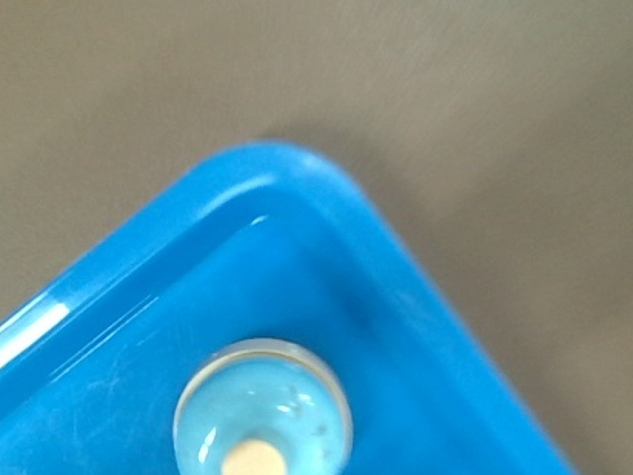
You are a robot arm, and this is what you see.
As far as I can tell, point 525,242 is 22.5 cm from the camera.
The distance from the camera to point 91,94 is 21.7 cm.
The depth of point 0,39 is 21.5 cm.
As the crow flies, point 91,94 to point 411,108 is 11.4 cm.
The distance from the camera to point 455,352 is 19.6 cm.
